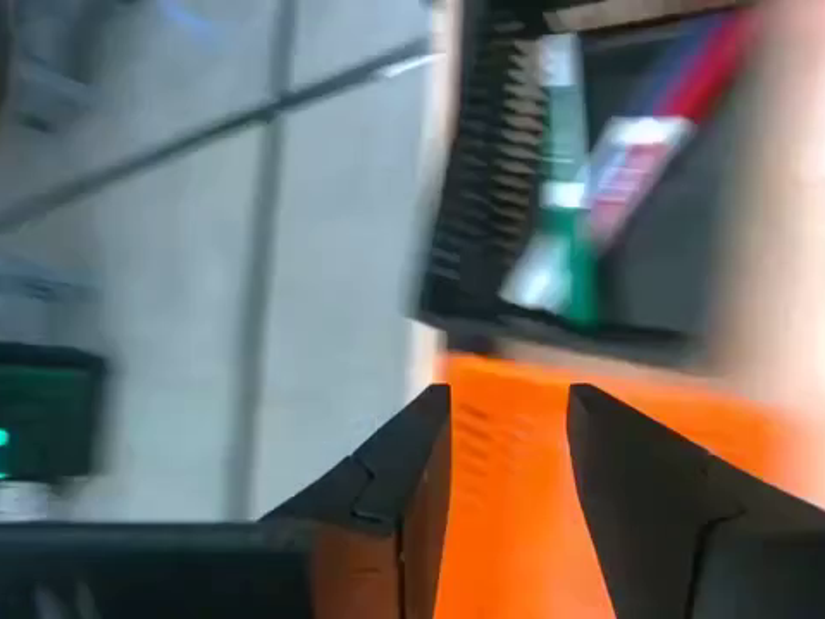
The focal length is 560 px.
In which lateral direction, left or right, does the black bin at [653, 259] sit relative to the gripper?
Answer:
right
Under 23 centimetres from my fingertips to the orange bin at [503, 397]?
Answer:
yes
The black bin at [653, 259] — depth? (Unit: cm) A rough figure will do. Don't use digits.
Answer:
twenty-two centimetres
